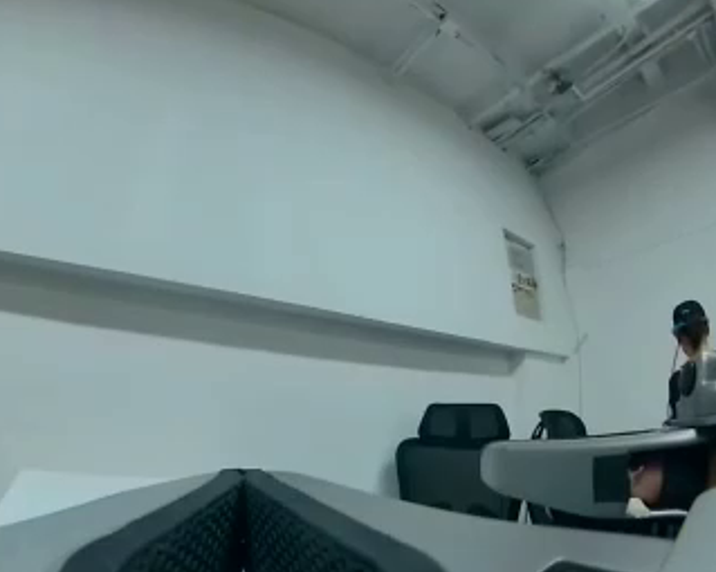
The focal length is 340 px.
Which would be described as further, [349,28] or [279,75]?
[349,28]

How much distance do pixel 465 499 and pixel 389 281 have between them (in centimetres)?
85.7

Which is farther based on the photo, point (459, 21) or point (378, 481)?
point (459, 21)

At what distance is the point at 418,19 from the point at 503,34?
0.508 meters

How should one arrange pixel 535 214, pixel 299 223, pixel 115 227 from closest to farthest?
pixel 115 227 → pixel 299 223 → pixel 535 214

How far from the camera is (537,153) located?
9.148 ft

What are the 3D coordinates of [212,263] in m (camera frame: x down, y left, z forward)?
(-0.074, 0.436, 0.962)

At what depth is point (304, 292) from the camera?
1.144m

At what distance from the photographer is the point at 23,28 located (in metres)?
0.698

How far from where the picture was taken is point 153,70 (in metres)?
1.005

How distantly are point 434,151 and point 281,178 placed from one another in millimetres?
1085

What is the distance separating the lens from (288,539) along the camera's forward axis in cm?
7.7

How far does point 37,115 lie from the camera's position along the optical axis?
0.697 metres

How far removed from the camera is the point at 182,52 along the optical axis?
1.107 m

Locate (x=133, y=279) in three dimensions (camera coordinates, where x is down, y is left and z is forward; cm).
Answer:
(-2.7, 64.2, 83.6)

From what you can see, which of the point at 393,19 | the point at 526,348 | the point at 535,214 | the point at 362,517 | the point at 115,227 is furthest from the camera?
the point at 535,214

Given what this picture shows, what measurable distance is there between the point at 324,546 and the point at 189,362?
3.465 ft

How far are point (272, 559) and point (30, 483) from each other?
48.5cm

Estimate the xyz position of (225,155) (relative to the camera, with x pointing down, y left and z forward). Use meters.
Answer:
(-0.472, 0.441, 1.094)

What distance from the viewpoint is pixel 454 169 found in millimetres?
2030

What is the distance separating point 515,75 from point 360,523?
260.0 centimetres

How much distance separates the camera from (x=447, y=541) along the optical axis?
0.067m

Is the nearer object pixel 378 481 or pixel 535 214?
pixel 378 481
